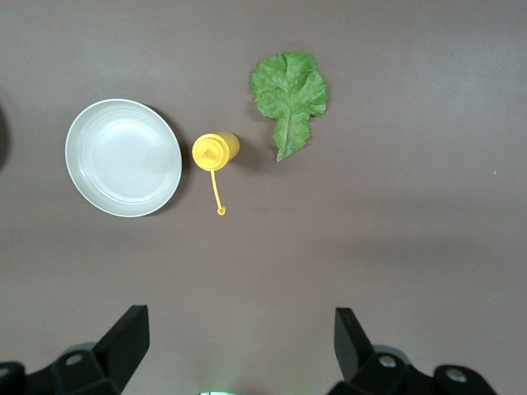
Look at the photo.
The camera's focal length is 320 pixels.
Which of these two is further from the camera: the yellow squeeze bottle, the green lettuce leaf?
A. the yellow squeeze bottle B. the green lettuce leaf
Answer: B
How wide is the green lettuce leaf from the gripper's point of view?
A. 44cm B. 5cm C. 11cm D. 22cm
Answer: C
how far between the yellow squeeze bottle seen at column 212, row 148 and the green lettuce leaf seen at column 288, row 85
A. 31cm B. 19cm
Answer: B
